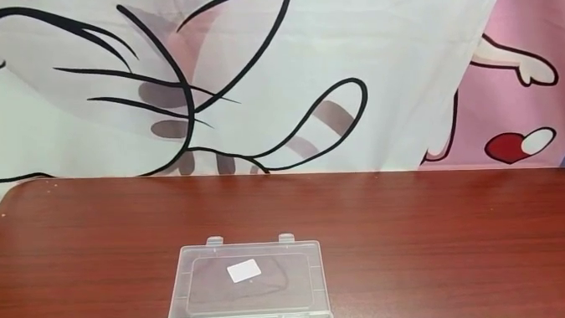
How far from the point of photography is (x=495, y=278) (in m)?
0.52

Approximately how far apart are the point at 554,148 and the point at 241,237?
1.842 feet

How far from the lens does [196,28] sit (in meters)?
0.53

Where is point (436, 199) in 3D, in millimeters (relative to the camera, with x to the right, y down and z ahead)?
(269, 78, 682)

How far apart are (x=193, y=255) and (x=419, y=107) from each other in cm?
41.1

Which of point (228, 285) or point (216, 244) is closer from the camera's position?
point (228, 285)

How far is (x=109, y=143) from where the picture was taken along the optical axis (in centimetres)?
63.8

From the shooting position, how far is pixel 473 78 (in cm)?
58.6

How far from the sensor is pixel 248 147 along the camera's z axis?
65.8 cm

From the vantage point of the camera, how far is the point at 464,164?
0.71 m

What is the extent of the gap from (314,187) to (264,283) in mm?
246

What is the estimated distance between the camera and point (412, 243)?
0.58 m

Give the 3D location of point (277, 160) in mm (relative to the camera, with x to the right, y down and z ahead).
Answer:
(-7, 4, 678)

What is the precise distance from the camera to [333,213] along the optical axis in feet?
2.11

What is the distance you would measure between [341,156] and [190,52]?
0.29m

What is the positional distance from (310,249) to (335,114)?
0.23 meters

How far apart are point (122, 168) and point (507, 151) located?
0.65 meters

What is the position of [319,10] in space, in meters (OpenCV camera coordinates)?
(0.046, -0.193, 0.510)

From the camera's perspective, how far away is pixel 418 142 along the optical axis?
2.188ft
